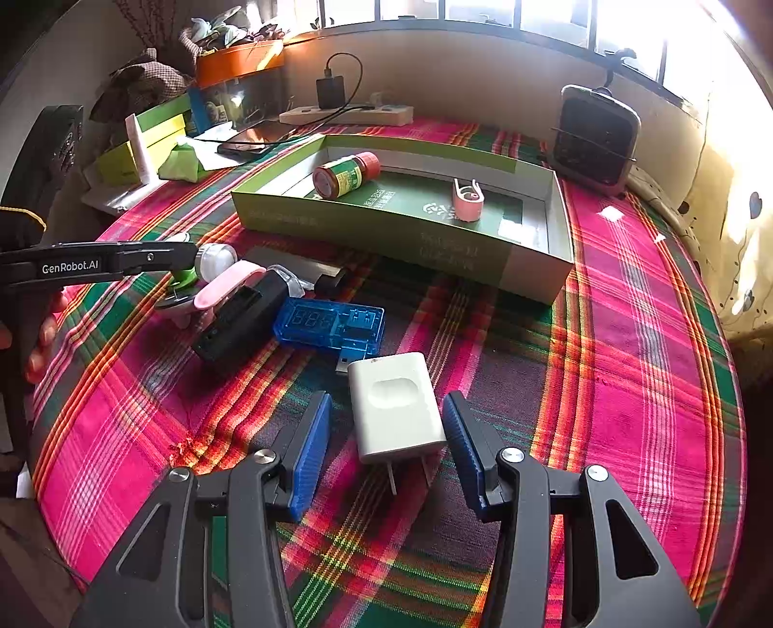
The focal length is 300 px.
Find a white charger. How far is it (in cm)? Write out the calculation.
Location: (398, 421)
Edges: (355, 430), (440, 417)
Apparent size = √((440 - 355)² + (430 - 417)²) = 86 px
True size ≈ 3.2 cm
Distance = focal length × true size / apparent size = 300 × 3.2 / 86 = 11.2 cm
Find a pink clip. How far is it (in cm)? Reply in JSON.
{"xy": [468, 199], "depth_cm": 20.3}
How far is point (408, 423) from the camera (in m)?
0.10
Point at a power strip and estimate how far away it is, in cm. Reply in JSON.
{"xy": [387, 114], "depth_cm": 40.3}
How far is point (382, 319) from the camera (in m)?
0.14
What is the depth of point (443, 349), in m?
0.15
